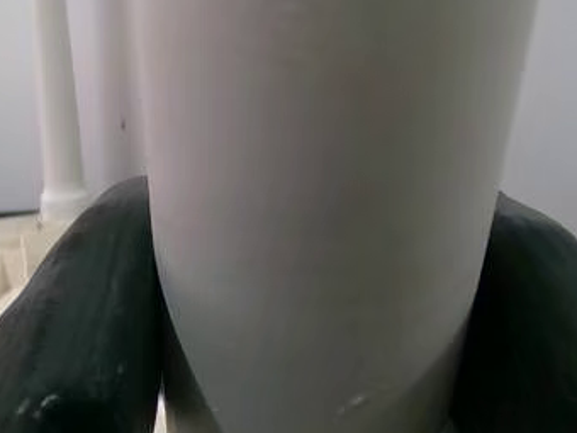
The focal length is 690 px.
camera-to-surface at column 425, row 7 distance: 5.4 cm
the surface at column 533, row 279 depth from viewpoint: 6.9 cm
camera-to-surface at column 309, row 425 distance: 7.0 cm
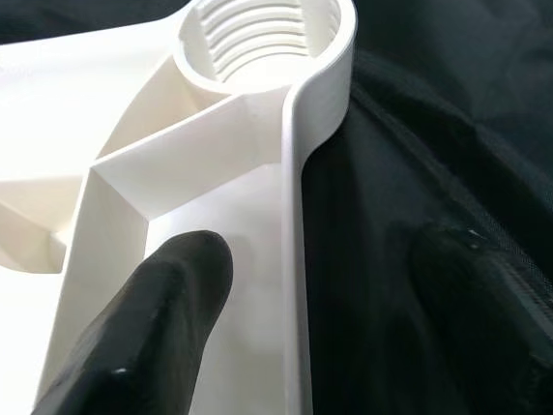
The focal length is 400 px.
camera-to-surface at column 275, row 44 distance: 14.1 cm
the surface at column 64, row 320 depth from viewpoint: 9.5 cm
camera-to-surface at column 396, row 228 distance: 11.9 cm
